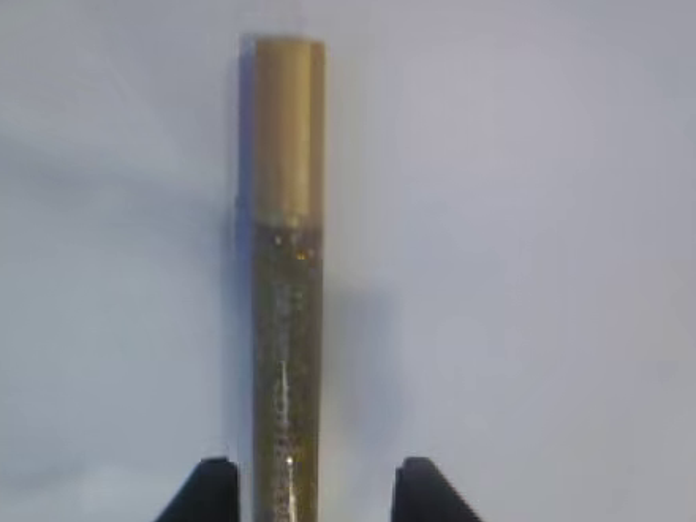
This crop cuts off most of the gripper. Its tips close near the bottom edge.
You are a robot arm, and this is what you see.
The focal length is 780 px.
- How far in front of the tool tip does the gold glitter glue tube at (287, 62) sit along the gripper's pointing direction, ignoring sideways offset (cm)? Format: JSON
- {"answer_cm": 3.9}
